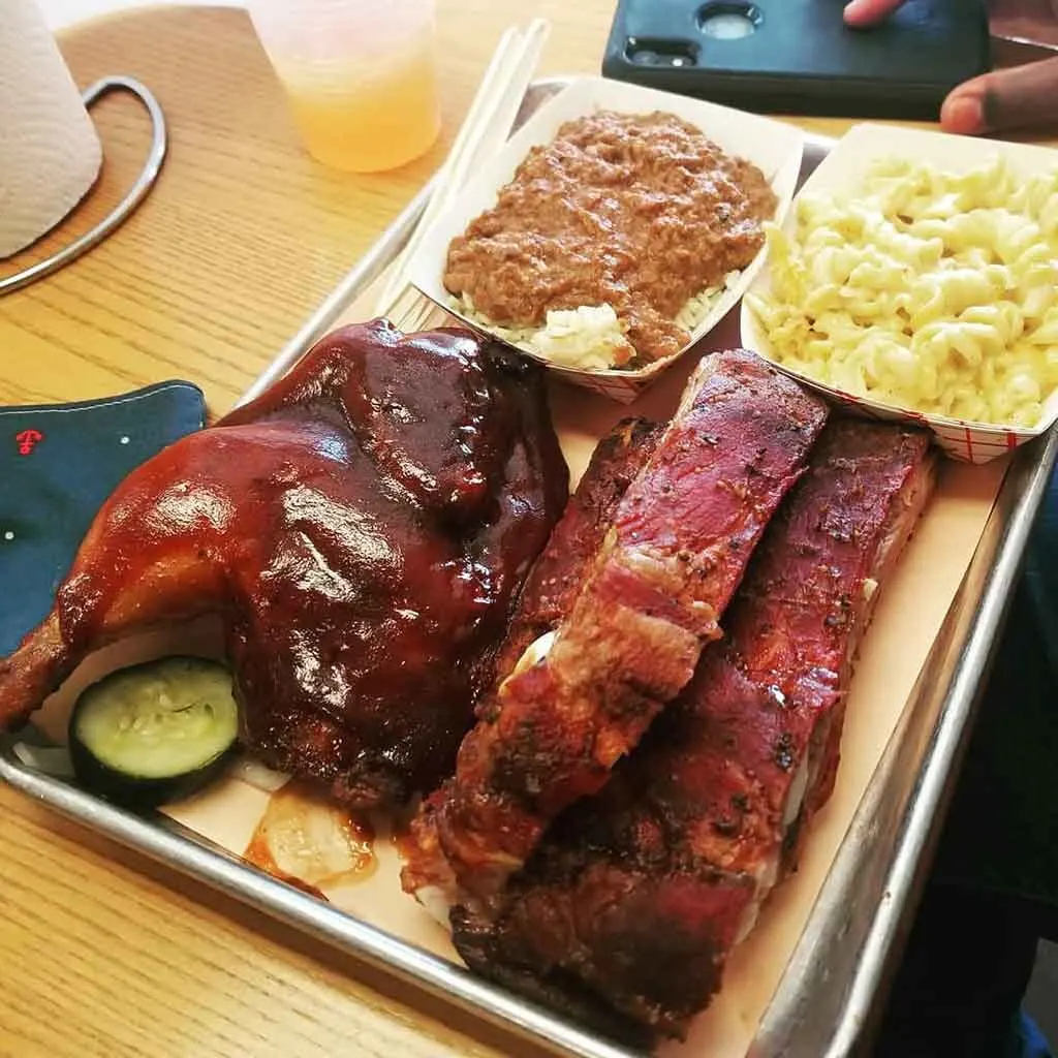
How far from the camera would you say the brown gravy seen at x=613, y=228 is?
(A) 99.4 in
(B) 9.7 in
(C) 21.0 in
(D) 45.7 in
C
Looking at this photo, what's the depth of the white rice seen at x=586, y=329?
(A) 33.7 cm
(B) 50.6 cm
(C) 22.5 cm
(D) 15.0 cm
B
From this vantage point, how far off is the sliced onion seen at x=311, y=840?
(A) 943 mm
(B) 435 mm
B
